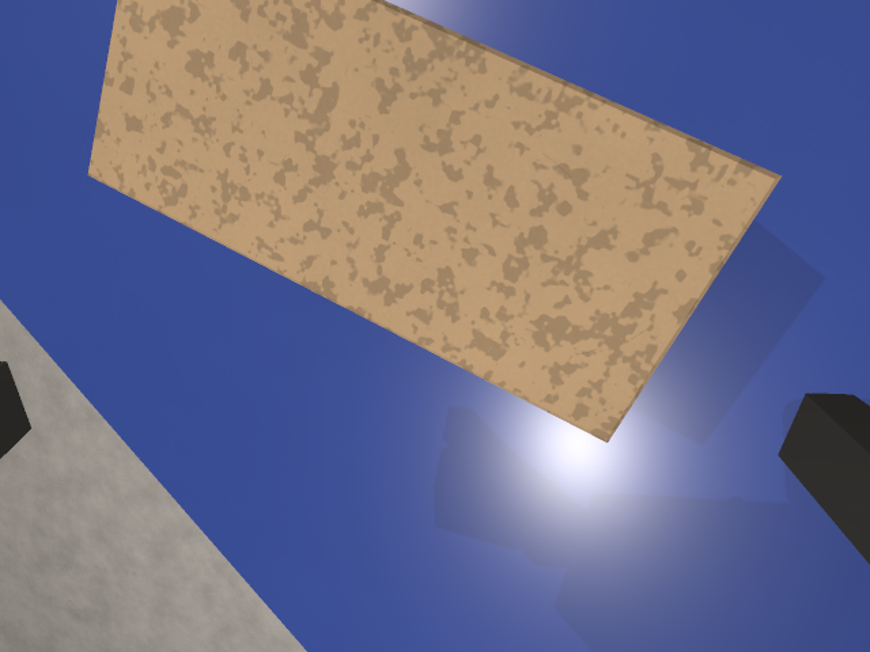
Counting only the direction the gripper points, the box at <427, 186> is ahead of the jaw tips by 0.031 meters.
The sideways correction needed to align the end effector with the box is 0.002 meters right.
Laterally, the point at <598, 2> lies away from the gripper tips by 0.044 meters right.
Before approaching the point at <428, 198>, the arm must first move 0.002 meters right and 0.022 meters up.
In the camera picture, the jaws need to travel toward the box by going up.
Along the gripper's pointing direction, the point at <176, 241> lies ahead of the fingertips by 0.114 meters.
